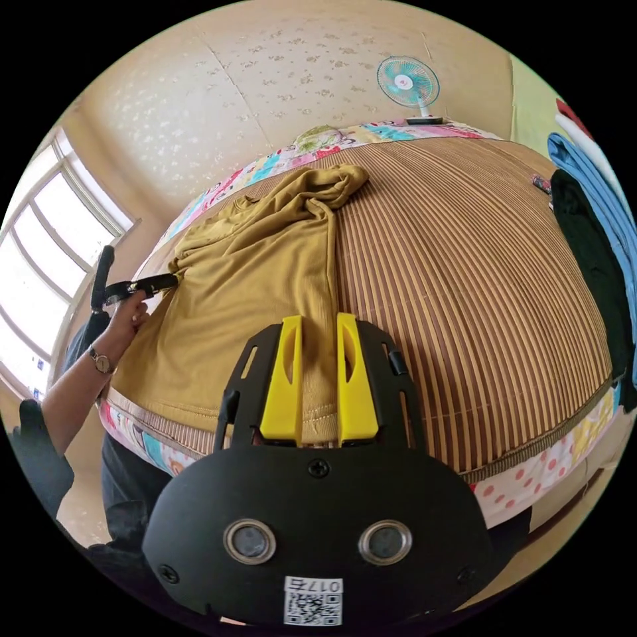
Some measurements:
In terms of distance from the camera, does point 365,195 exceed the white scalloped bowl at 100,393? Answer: not visible
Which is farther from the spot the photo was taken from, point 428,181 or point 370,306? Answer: point 428,181
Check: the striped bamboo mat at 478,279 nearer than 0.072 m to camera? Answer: no
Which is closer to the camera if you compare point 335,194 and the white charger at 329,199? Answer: no white charger in this image
